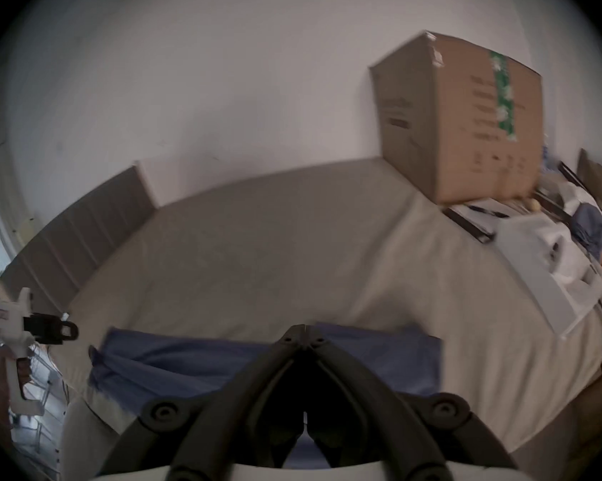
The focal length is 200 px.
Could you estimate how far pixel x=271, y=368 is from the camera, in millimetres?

Approximately 63 millimetres.

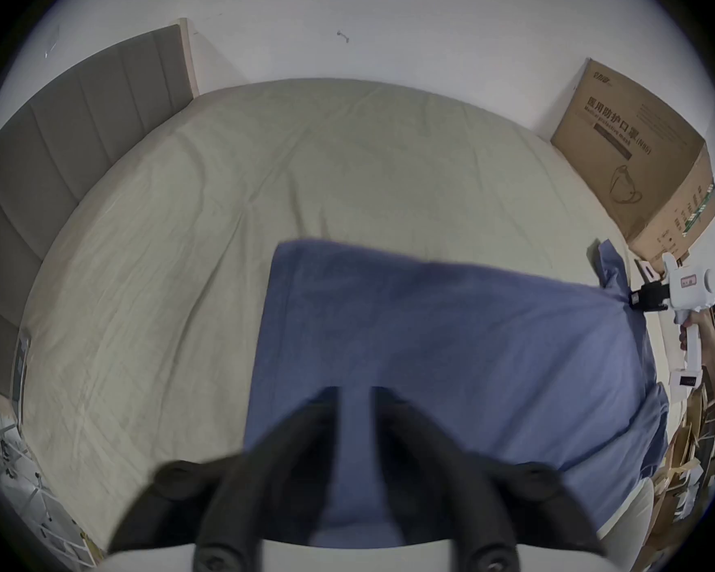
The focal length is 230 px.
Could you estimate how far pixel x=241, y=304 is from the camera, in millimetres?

Approximately 170 millimetres.

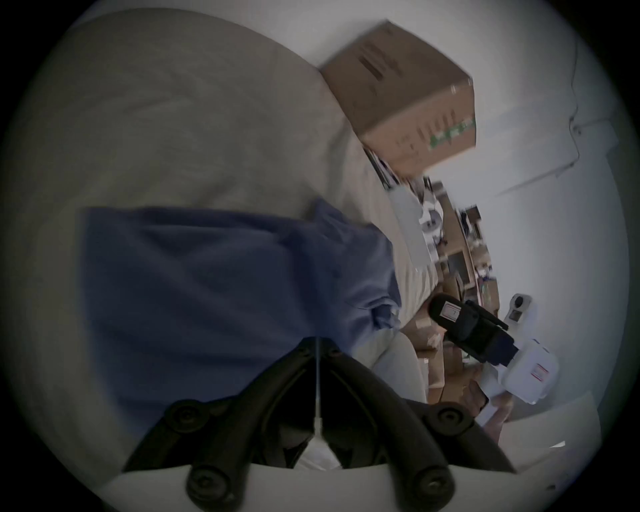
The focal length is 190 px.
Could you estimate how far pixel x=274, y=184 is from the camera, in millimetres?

Approximately 220 millimetres.

